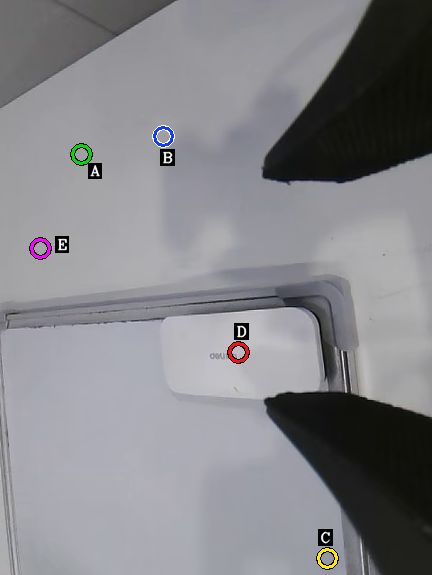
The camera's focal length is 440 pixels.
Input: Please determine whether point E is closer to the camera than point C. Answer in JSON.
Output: {"estimate": false}
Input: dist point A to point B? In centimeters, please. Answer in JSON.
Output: {"estimate_cm": 11.1}
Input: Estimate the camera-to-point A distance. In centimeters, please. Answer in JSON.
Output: {"estimate_cm": 46.0}
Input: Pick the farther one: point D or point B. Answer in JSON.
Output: {"estimate": "point B"}
